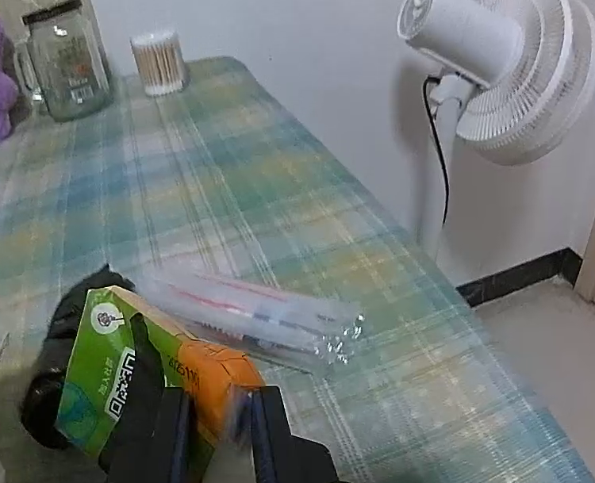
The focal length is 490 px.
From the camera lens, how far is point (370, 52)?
736mm

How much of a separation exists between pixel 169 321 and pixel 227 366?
0.031 meters

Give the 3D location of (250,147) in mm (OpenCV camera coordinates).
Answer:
(-37, -78, 396)

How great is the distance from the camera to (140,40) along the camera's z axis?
511 millimetres

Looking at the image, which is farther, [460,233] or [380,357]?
[460,233]

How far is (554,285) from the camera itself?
125.9 cm

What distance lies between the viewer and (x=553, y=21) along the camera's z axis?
1.690 feet

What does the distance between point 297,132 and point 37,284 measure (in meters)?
0.246

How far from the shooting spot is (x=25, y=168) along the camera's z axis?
424 mm

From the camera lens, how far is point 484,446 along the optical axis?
0.172m

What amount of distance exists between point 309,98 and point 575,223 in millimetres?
854

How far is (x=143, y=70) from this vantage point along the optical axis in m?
0.530

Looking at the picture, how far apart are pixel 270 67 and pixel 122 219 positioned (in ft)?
1.484

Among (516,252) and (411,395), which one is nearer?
(411,395)

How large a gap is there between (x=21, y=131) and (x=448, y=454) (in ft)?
1.878

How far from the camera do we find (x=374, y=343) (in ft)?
0.722

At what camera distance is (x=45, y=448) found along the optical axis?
0.588 feet

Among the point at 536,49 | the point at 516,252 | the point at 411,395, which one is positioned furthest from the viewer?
the point at 516,252

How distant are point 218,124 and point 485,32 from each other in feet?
1.233

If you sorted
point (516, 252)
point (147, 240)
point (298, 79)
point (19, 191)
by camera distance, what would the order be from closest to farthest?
point (147, 240) < point (19, 191) < point (298, 79) < point (516, 252)

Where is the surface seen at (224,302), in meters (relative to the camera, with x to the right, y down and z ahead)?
(-0.036, 0.031, 0.242)

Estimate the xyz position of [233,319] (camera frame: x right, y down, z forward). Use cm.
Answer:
(-3.0, 3.7, 23.0)

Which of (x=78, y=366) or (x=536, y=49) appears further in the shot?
(x=536, y=49)
